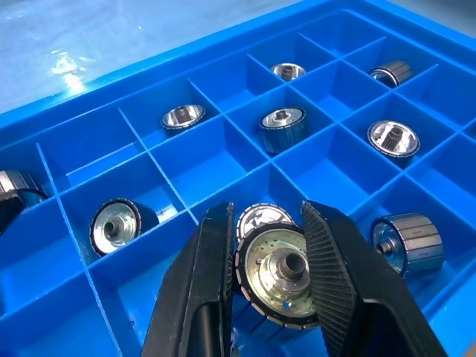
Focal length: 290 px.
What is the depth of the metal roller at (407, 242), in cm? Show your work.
Actual size ≈ 3.0 cm
Edge pixels: (402, 214), (413, 275)
Size in the image = √((413 − 402)² + (275 − 214)²) = 62 px
Depth = focal length × actual size / size in the image = 290 × 3.0 / 62 = 14.0 cm
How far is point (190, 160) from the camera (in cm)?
19.8
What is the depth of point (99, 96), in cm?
18.0
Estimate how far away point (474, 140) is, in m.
0.172
